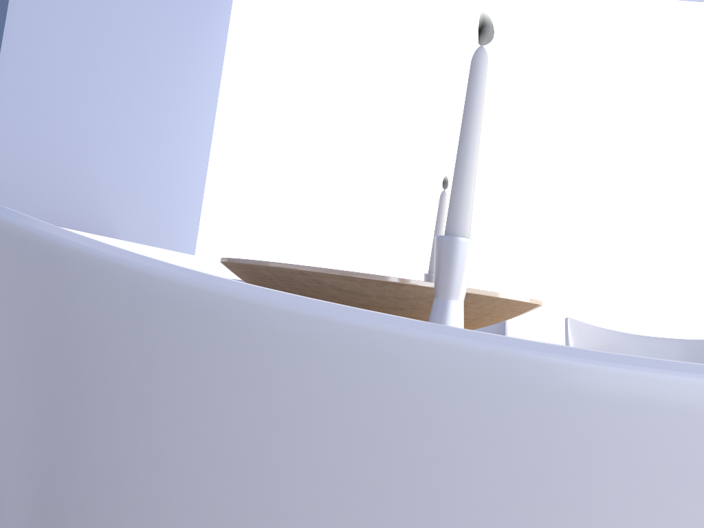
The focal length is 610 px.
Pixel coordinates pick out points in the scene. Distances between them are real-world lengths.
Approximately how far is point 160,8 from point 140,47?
271mm

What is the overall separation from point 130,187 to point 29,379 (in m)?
2.72

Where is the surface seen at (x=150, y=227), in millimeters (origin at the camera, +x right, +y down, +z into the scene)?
(-993, -178, 3010)

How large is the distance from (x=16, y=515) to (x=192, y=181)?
3373mm

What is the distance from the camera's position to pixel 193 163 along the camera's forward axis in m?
3.44

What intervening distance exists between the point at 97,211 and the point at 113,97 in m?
0.47

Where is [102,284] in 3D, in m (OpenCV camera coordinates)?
(-0.08, 0.01, 0.19)

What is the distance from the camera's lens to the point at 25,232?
21 centimetres

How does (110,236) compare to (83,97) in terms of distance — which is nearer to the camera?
(83,97)

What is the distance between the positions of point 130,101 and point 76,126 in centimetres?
42

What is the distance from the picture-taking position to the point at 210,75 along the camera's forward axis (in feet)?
11.6

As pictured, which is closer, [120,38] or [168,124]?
[120,38]

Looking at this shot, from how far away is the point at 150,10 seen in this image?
2.72 metres

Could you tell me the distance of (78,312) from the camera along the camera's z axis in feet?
0.63

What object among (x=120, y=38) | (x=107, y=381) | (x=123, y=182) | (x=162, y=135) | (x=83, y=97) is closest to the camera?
(x=107, y=381)

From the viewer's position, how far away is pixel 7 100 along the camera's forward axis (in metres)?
1.90

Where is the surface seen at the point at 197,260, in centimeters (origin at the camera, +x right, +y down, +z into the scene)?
(-61, -1, 242)

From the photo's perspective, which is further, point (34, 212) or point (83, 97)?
point (83, 97)

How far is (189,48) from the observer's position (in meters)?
3.18

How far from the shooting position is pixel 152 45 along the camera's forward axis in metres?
2.79

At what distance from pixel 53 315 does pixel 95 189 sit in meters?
2.48

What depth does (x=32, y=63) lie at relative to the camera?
1.99m

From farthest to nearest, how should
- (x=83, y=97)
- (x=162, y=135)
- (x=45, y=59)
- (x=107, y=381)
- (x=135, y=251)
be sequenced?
(x=162, y=135) > (x=83, y=97) > (x=45, y=59) > (x=135, y=251) > (x=107, y=381)
